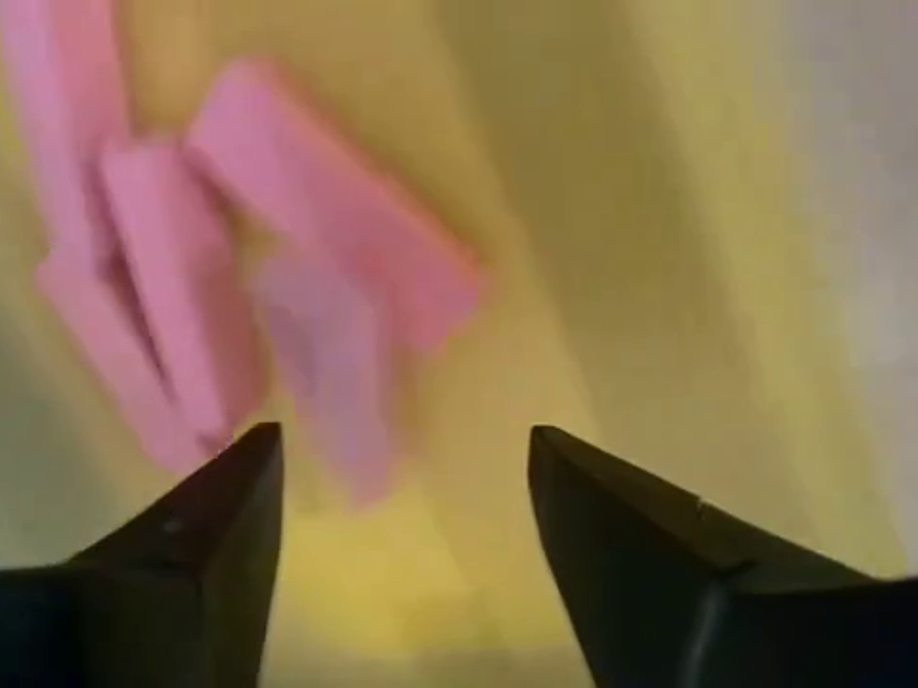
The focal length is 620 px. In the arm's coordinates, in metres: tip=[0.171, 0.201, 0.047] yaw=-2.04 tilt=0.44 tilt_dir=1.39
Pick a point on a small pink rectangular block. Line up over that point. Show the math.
Small pink rectangular block: at (282, 161)
Where the gripper would land: (499, 332)
Gap right in the image ≈ -0.047 m
Gap up in the image ≈ 0.040 m
Image right, in the arm's axes = (cos(yaw), sin(yaw)) = (cos(-2.04), sin(-2.04)) = (-0.452, -0.892)
Image up, in the arm's axes = (-sin(yaw), cos(yaw)) = (0.892, -0.452)
Move = gap right × image right + gap up × image up = -0.047 × (-0.452, -0.892) + 0.040 × (0.892, -0.452) = (0.057, 0.024) m
Goal = tip + move = (0.171, 0.201) + (0.057, 0.024) = (0.228, 0.225) m
Length of the move = √(0.057² + 0.024²) = 0.062 m
Already lined up (within 0.02 m)? 0.062 ≥ 0.02, so no
